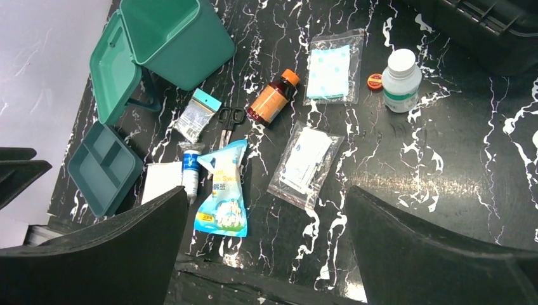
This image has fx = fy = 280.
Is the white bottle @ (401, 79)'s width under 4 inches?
yep

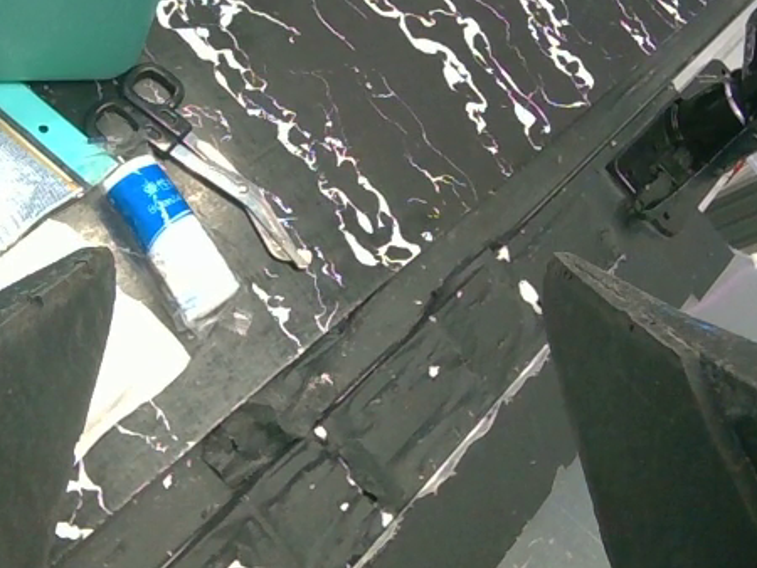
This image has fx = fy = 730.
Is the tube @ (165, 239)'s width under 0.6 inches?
nope

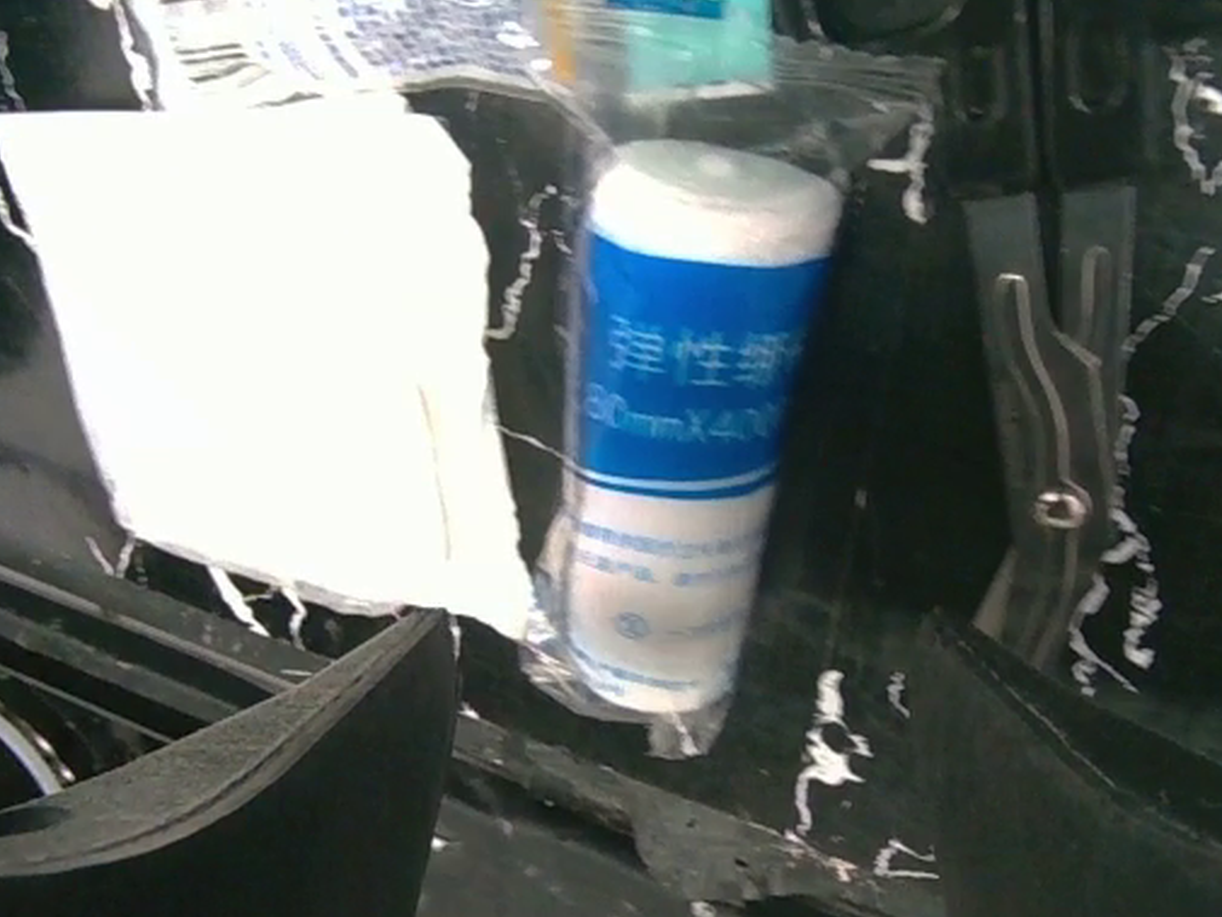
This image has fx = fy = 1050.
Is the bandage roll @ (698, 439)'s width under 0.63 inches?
nope

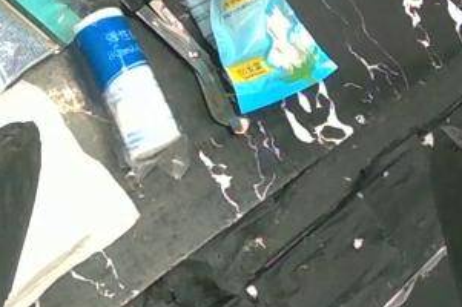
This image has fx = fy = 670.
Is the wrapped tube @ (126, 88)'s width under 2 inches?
yep

